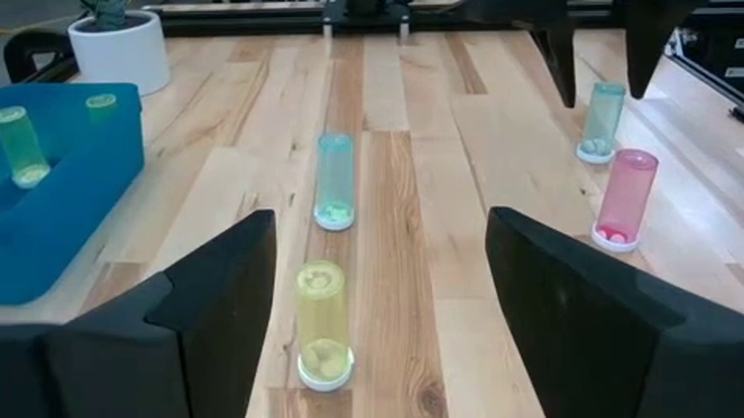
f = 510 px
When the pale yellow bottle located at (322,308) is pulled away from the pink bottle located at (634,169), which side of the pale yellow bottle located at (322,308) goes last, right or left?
Right.
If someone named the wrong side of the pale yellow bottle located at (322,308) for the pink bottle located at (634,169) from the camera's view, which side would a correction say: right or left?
Right.
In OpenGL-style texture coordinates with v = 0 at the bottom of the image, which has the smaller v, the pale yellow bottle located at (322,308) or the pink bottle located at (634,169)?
The pale yellow bottle.
